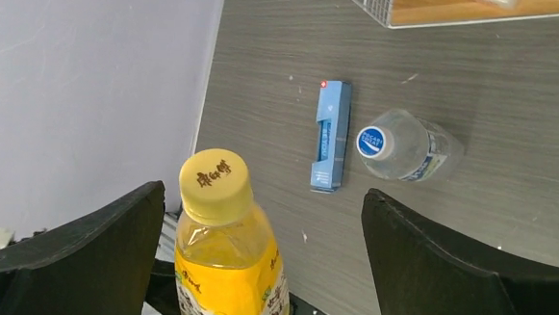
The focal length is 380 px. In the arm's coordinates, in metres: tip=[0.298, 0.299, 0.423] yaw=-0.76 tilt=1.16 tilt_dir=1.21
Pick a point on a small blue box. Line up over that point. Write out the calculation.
Small blue box: pixel (336, 92)
Where the gripper would land: (489, 200)
Error right in the image ≈ -0.182 m
Error up in the image ≈ 0.155 m
Image right, in the arm's axes = (cos(yaw), sin(yaw)) = (cos(-0.76), sin(-0.76)) = (0.725, -0.689)
Image up, in the arm's axes = (-sin(yaw), cos(yaw)) = (0.689, 0.725)
Move = error right × image right + error up × image up = -0.182 × (0.725, -0.689) + 0.155 × (0.689, 0.725) = (-0.025, 0.238) m
Target = tip + move = (0.298, 0.299) + (-0.025, 0.238) = (0.273, 0.537) m
Length of the move = √((-0.025)² + 0.238²) = 0.239 m
Lined up before moving (within 0.02 m)? 0.239 ≥ 0.02, so no
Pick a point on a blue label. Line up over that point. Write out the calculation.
Blue label: pixel (372, 138)
Where the gripper would land: (489, 200)
Error right in the image ≈ -0.050 m
Error up in the image ≈ 0.054 m
Image right, in the arm's axes = (cos(yaw), sin(yaw)) = (cos(-0.76), sin(-0.76)) = (0.725, -0.689)
Image up, in the arm's axes = (-sin(yaw), cos(yaw)) = (0.689, 0.725)
Move = error right × image right + error up × image up = -0.050 × (0.725, -0.689) + 0.054 × (0.689, 0.725) = (0.001, 0.074) m
Target = tip + move = (0.298, 0.299) + (0.001, 0.074) = (0.299, 0.373) m
Length of the move = √(0.001² + 0.074²) = 0.074 m
Lined up before moving (within 0.02 m)? 0.074 ≥ 0.02, so no
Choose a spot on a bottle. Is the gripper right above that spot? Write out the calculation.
Bottle: pixel (404, 147)
Where the gripper would land: (489, 200)
Error right in the image ≈ -0.033 m
Error up in the image ≈ 0.046 m
Image right, in the arm's axes = (cos(yaw), sin(yaw)) = (cos(-0.76), sin(-0.76)) = (0.725, -0.689)
Image up, in the arm's axes = (-sin(yaw), cos(yaw)) = (0.689, 0.725)
Move = error right × image right + error up × image up = -0.033 × (0.725, -0.689) + 0.046 × (0.689, 0.725) = (0.008, 0.056) m
Target = tip + move = (0.298, 0.299) + (0.008, 0.056) = (0.306, 0.355) m
Length of the move = √(0.008² + 0.056²) = 0.057 m
Lined up (within 0.02 m)? 0.057 ≥ 0.02, so no
